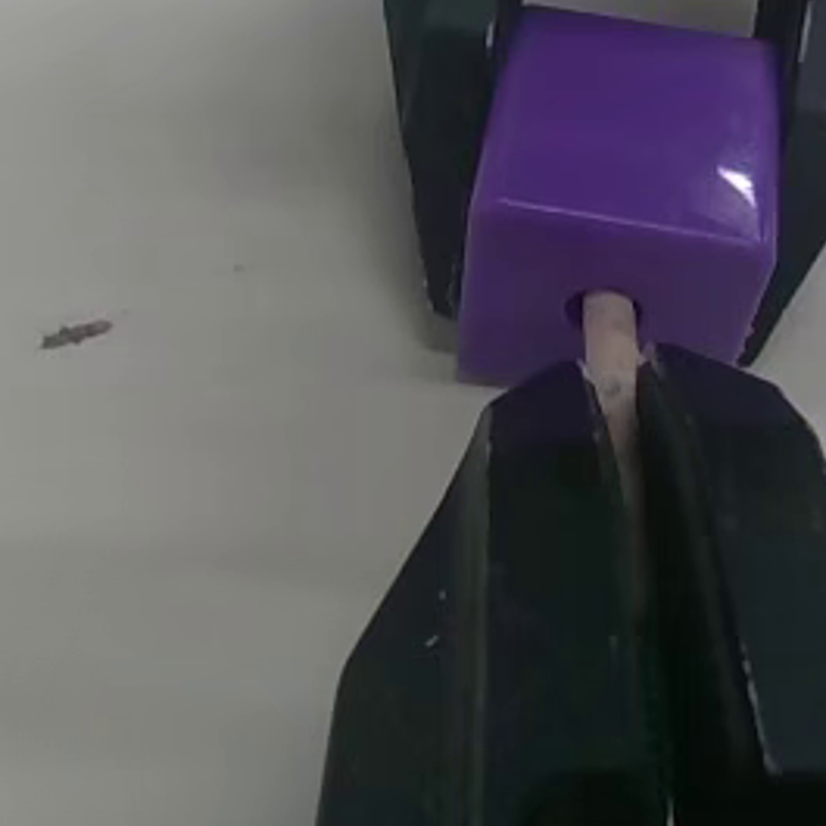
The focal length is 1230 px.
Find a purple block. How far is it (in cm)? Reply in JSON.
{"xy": [628, 160], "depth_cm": 11.9}
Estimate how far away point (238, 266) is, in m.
0.133
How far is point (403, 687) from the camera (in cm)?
6.5
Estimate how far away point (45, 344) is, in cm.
12.6
